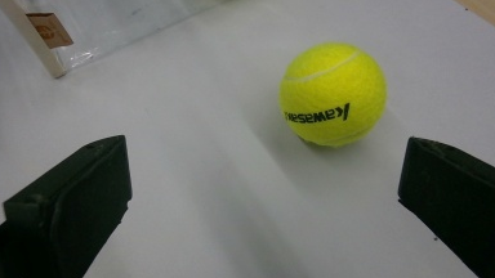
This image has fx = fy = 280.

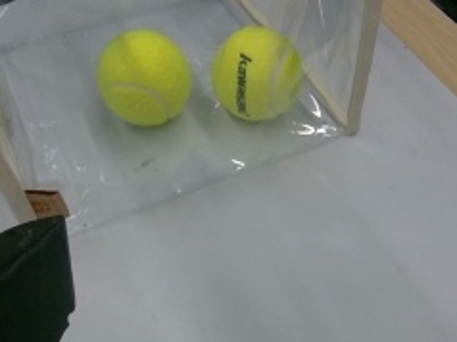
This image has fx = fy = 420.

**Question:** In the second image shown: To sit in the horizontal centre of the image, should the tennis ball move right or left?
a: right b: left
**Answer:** a

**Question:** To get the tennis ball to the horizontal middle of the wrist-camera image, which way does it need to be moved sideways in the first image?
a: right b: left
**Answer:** b

